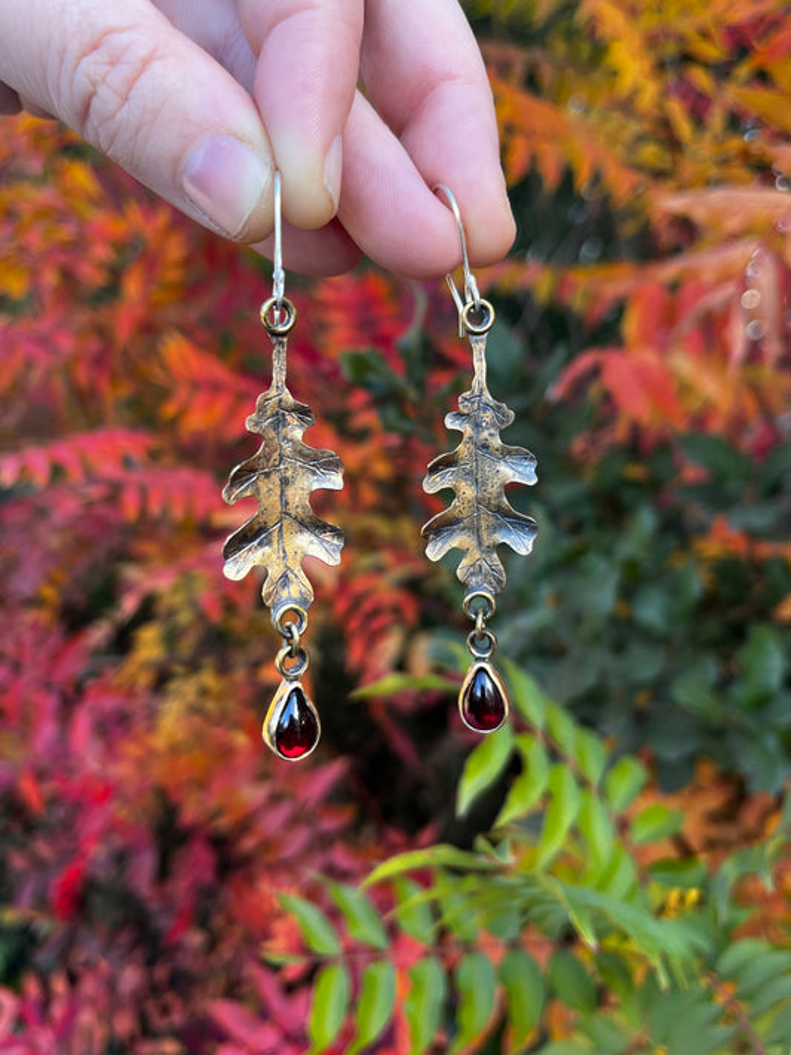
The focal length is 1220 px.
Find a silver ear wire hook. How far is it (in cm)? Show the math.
Location: (465, 263)
Endpoints: (445, 184), (462, 334)
Apparent size = sqrt((462 - 445)**2 + (334 - 184)**2) = 151 px
Real size ~ 2.1 cm
Distance = focal length * real size / apparent size = 1220 * 2.1 / 151 = 17.0 cm
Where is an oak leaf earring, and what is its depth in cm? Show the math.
Location: (285, 520)
Endpoints: (276, 172), (290, 760)
Apparent size = sqrt((290 - 276)**2 + (760 - 172)**2) = 588 px
Real size ~ 7.3 cm
Distance = focal length * real size / apparent size = 1220 * 7.3 / 588 = 15.1 cm
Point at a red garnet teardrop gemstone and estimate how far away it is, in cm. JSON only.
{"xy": [291, 723], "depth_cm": 15.1}
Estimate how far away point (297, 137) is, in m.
0.16
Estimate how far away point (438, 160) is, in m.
0.18
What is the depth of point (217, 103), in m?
0.16
